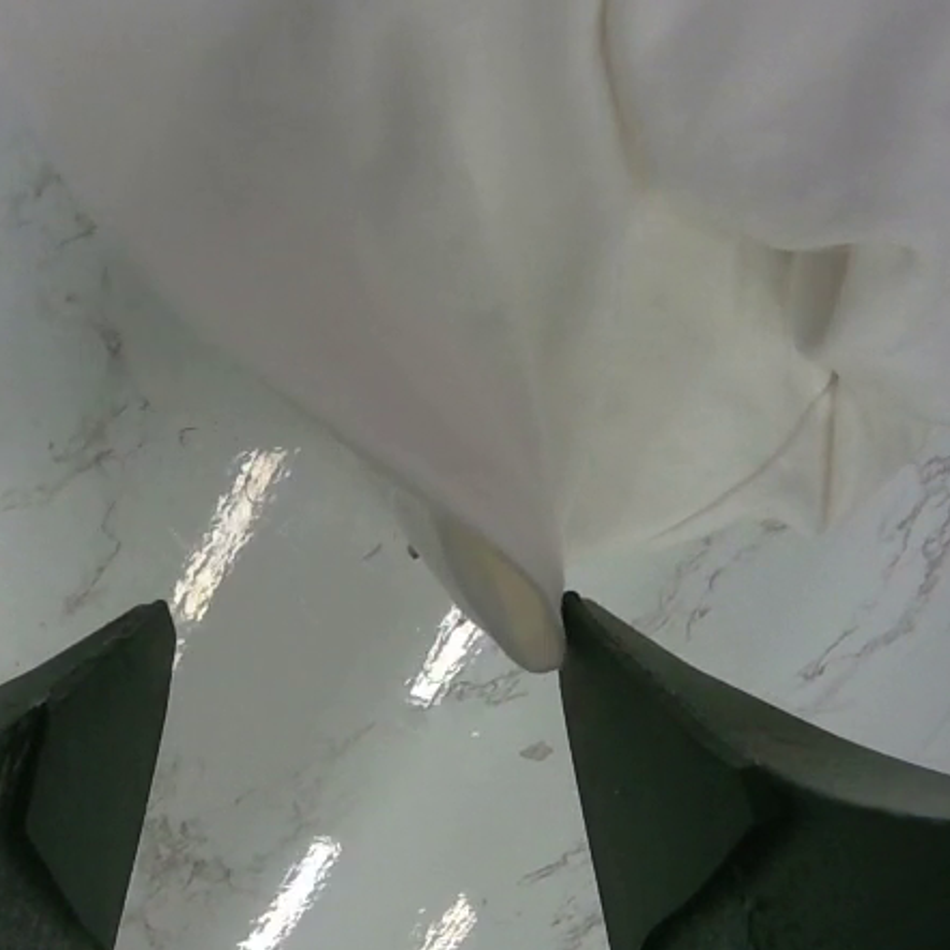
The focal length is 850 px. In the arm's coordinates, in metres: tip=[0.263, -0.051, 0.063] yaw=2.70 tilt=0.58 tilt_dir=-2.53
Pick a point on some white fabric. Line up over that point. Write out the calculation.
White fabric: pixel (568, 256)
Where the gripper would land: (287, 514)
Gap right in the picture ≈ 0.066 m
Gap up in the picture ≈ 0.058 m
Picture right, in the arm's axes = (cos(yaw), sin(yaw)) = (cos(2.70), sin(2.70)) = (-0.904, 0.427)
Picture up, in the arm's axes = (-sin(yaw), cos(yaw)) = (-0.427, -0.904)
Move = gap right · picture right + gap up · picture up = 0.066 · (-0.904, 0.427) + 0.058 · (-0.427, -0.904) = (-0.084, -0.024) m
Goal = tip + move = (0.263, -0.051) + (-0.084, -0.024) = (0.179, -0.075) m
Distance to move = √((-0.084)² + (-0.024)²) = 0.087 m
Already lined up (within 0.02 m)? 0.087 ≥ 0.02, so no
